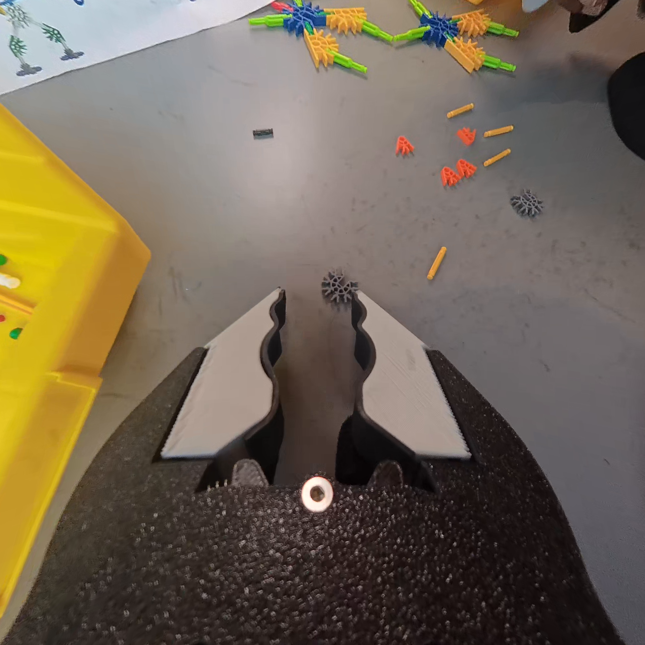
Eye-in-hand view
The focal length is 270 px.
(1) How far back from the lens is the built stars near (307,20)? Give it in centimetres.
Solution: 23.0cm
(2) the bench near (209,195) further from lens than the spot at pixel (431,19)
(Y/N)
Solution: N
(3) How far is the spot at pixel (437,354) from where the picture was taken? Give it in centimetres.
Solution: 9.3cm
